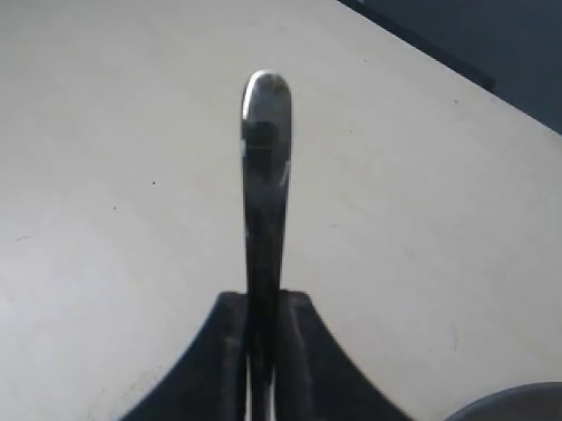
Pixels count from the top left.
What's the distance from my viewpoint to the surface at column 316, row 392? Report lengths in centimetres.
8 cm
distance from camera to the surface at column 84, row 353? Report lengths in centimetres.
30 cm
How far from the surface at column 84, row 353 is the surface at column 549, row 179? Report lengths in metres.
0.36 m
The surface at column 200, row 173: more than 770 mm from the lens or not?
No
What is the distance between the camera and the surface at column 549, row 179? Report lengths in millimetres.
435 mm
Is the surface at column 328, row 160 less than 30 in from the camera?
Yes
